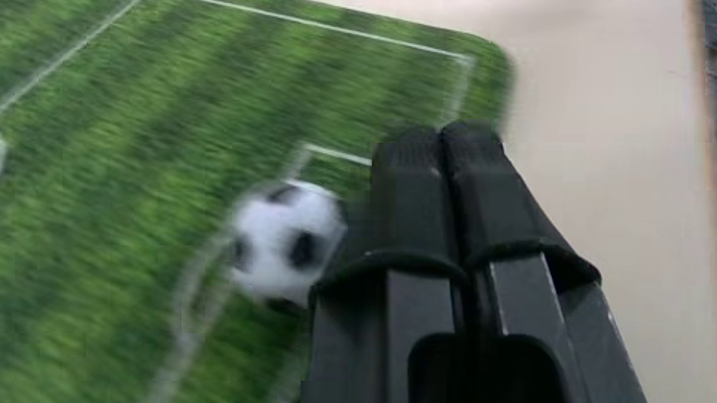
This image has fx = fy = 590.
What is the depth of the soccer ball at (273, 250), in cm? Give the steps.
Actual span ≈ 2.1 cm
Edge pixels: (251, 296), (308, 182)
Apparent span = √((308 − 251)² + (296 − 182)²) = 127 px
Distance from the camera = focal length × actual span ÷ apparent span = 590 × 2.1 ÷ 127 = 9.8 cm
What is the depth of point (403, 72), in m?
0.150
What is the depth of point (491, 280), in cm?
6.4
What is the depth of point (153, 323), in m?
0.096
